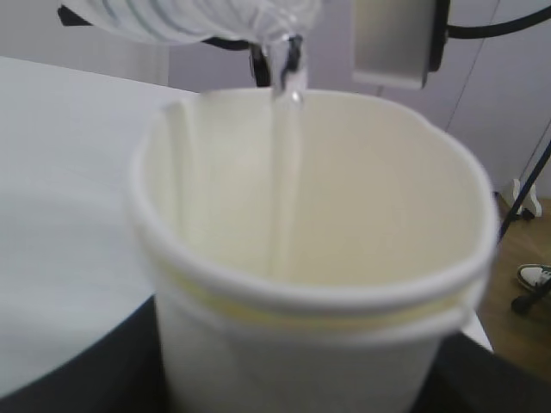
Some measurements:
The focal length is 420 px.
how far is pixel (523, 119) from pixel (10, 80) in real life
Answer in feet. Round it.

6

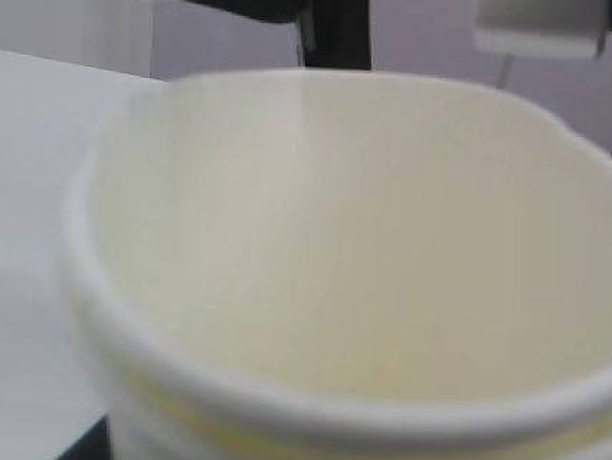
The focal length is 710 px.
how far is pixel (553, 81) from pixel (46, 430) in real life
Answer in feet. Round it.

6

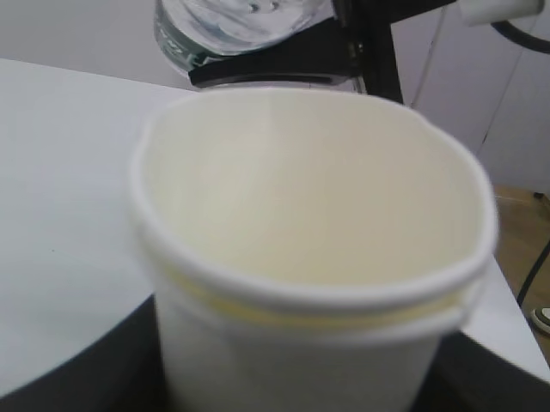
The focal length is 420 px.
how far is pixel (32, 52) from pixel (522, 69) in real life
Answer in feet. Round it.

6

